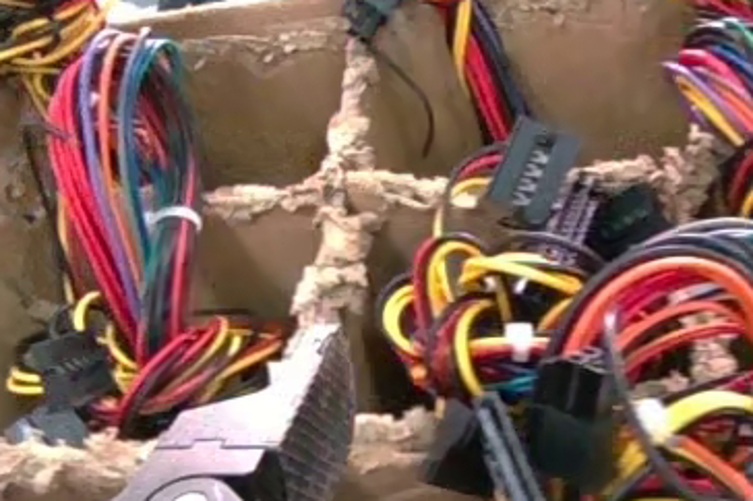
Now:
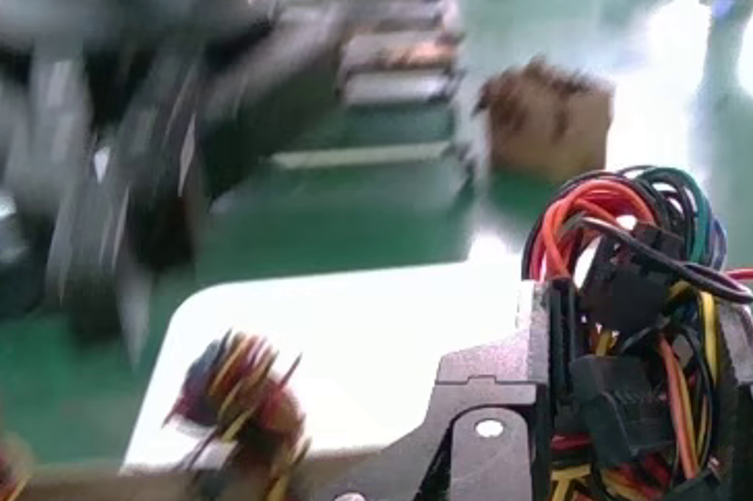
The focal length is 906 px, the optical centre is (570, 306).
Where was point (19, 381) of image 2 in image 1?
hidden
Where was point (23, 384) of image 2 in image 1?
hidden
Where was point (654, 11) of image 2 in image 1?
out of view
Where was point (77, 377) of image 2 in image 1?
hidden
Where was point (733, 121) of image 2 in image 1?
out of view
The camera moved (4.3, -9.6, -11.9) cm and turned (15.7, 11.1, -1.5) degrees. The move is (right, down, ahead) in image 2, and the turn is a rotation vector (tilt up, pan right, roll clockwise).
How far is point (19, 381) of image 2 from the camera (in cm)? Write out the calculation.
In image 1: hidden, so can't triangulate
Estimated depth ≈ 206.2 cm
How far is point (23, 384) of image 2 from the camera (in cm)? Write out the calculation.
In image 1: hidden, so can't triangulate
Estimated depth ≈ 206.2 cm
